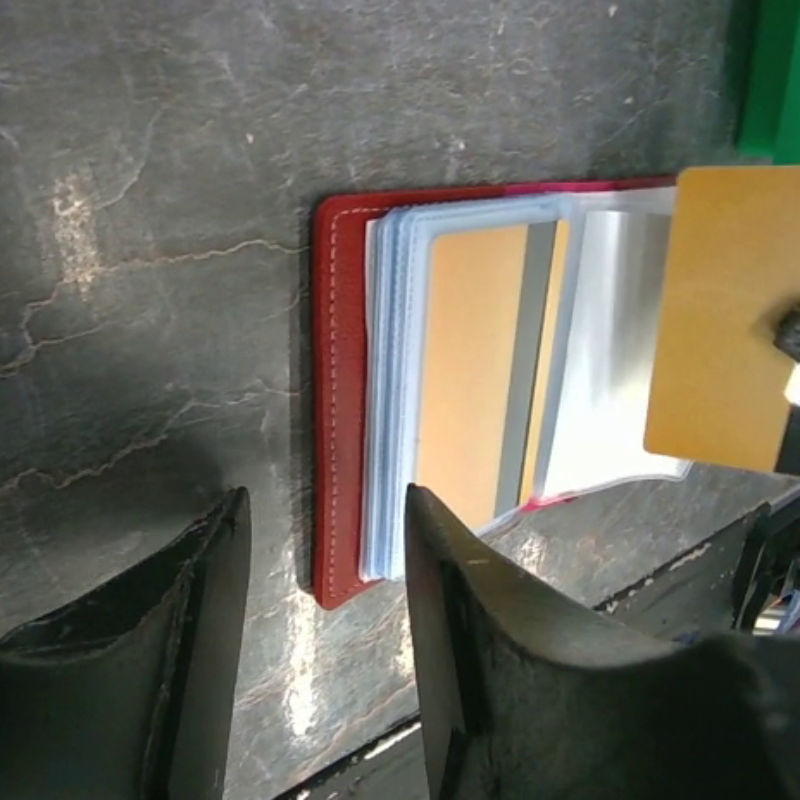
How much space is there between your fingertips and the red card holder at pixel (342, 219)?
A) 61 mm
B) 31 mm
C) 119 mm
A
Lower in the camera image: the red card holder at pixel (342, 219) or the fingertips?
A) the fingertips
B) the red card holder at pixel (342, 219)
A
